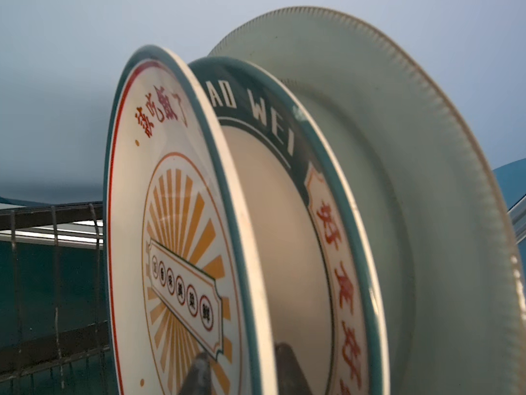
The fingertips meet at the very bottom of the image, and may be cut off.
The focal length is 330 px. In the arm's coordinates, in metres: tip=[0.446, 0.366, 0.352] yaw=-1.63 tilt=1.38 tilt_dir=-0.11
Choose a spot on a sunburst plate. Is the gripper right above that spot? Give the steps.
Sunburst plate: pixel (168, 240)
Going straight down, the gripper lands at: (229, 367)
Gap right in the image ≈ -0.022 m
Gap up in the image ≈ 0.075 m
Image right, in the arm's axes = (cos(yaw), sin(yaw)) = (cos(-1.63), sin(-1.63)) = (-0.059, -0.998)
Image up, in the arm's axes = (-sin(yaw), cos(yaw)) = (0.998, -0.059)
Move = gap right · image right + gap up · image up = -0.022 · (-0.059, -0.998) + 0.075 · (0.998, -0.059) = (0.076, 0.018) m
Target = tip + move = (0.446, 0.366) + (0.076, 0.018) = (0.522, 0.384) m
Distance to move = √(0.076² + 0.018²) = 0.078 m
Lined up (within 0.02 m)? 0.078 ≥ 0.02, so no
